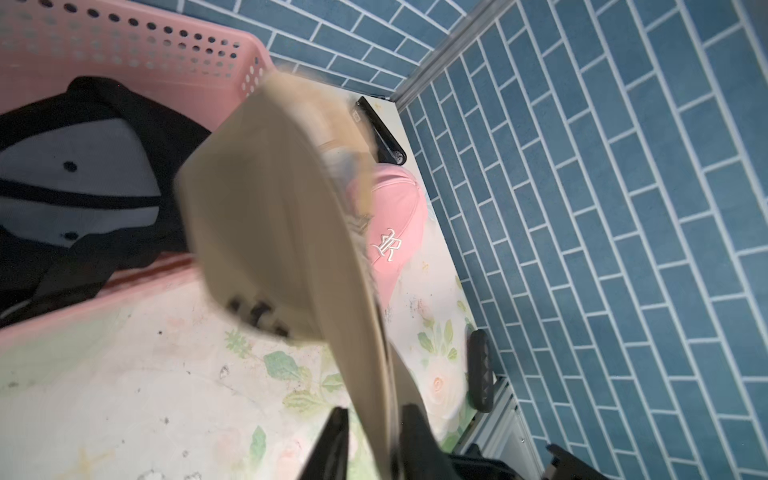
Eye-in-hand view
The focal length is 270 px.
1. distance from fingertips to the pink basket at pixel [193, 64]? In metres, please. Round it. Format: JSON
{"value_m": 0.43}
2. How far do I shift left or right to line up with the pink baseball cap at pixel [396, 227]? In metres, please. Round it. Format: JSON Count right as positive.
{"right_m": 0.03}
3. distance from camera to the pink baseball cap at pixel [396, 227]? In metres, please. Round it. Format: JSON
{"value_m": 0.41}
